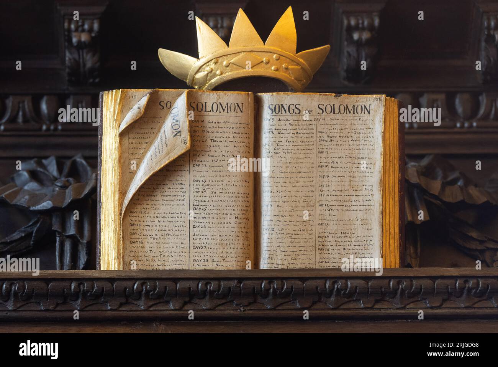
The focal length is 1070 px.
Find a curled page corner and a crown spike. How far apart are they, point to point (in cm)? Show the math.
Curled page corner: at (159, 144), depth ≈ 144.6 cm
Crown spike: at (284, 33), depth ≈ 155.5 cm
Difference in the image plane ≈ 23.8 cm
Depth difference = 155.5 - 144.6 = 10.9 cm
Straight-line distance = √(difference in the image plane² + depth difference²) = √(23.8² + 10.9²) = 26.2 cm
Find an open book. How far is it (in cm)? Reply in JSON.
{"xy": [247, 179], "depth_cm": 145.2}
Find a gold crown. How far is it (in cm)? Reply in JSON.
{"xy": [245, 56], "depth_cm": 153.8}
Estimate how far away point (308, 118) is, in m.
1.474
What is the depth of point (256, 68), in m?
1.536
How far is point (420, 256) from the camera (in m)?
1.803
